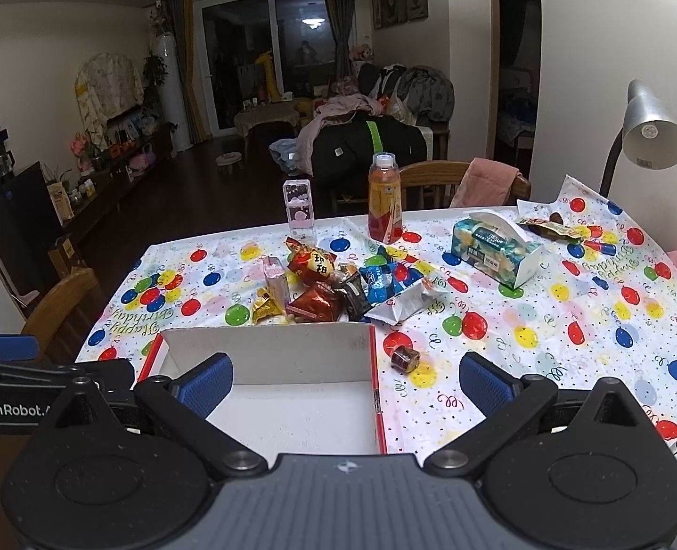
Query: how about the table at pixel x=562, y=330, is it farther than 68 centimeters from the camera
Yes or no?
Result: no
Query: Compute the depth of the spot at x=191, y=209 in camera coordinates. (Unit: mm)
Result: 2726
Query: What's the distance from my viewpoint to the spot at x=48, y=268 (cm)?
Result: 183.6
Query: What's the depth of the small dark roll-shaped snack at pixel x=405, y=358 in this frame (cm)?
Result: 46.8
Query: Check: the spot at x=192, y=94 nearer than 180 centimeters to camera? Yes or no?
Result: no
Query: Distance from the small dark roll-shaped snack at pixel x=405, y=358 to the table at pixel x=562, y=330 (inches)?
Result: 10.9
